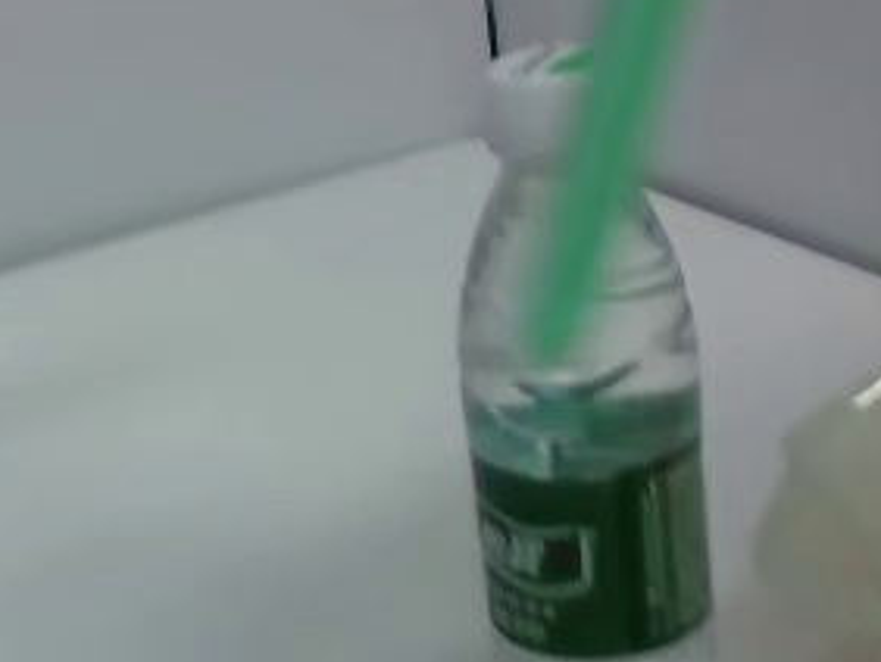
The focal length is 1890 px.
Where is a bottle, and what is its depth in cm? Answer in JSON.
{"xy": [585, 444], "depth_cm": 46.3}
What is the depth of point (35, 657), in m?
0.59
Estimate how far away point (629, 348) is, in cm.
45.7
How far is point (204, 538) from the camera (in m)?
0.64
